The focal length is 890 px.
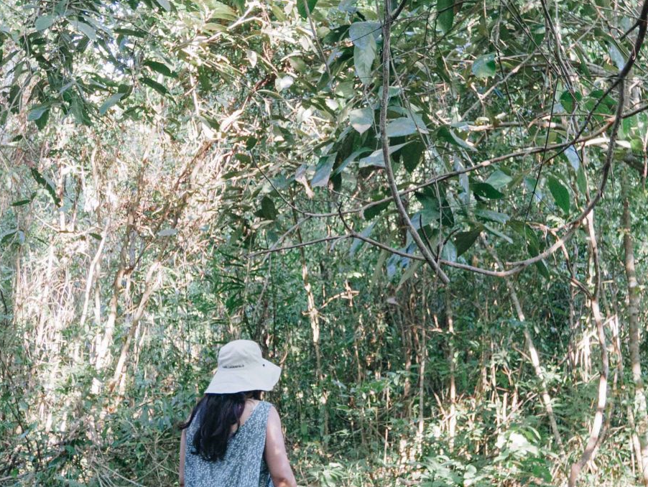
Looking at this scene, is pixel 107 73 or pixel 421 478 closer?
pixel 421 478

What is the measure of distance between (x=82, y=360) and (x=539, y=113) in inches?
148

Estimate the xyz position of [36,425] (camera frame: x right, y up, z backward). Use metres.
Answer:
(-1.75, -1.12, -5.62)

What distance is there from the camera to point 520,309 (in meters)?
5.55

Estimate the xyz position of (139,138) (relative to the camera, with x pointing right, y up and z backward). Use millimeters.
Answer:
(-1199, 685, -5906)

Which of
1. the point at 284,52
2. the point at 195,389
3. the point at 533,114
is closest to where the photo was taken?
the point at 533,114

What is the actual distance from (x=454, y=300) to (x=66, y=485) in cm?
270

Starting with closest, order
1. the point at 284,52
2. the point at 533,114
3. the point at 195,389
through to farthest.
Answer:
the point at 533,114, the point at 284,52, the point at 195,389

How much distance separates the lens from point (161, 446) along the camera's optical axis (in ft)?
18.4

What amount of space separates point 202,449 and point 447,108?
1.91m

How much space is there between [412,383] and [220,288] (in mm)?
1440

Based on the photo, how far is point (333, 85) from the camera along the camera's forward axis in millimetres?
3228

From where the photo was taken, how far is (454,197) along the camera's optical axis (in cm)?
223

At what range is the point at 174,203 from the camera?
220 inches

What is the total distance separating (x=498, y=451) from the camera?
512 centimetres

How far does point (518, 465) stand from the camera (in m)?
4.93

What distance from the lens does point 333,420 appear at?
613 cm

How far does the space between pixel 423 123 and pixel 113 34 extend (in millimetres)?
1564

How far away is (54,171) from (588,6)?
4135 millimetres

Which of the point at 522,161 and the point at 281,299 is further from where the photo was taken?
the point at 281,299

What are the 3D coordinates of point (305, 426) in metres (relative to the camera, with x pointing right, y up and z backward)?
(-0.12, -1.24, -6.07)

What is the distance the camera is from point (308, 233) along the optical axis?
21.3 feet
